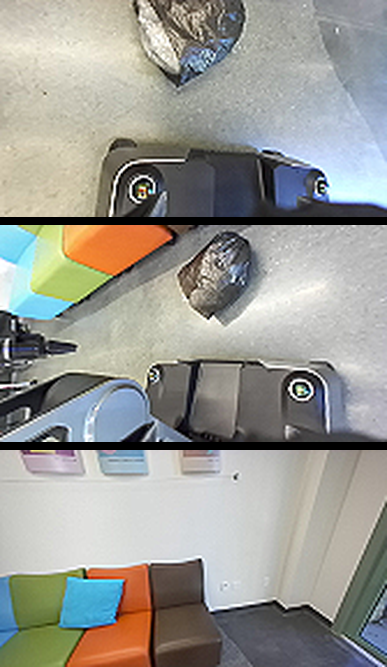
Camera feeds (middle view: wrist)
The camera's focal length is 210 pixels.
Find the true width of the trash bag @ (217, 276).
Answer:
33.3 centimeters or so.
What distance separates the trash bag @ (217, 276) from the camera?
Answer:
It's roughly 86.3 centimeters from the lens.
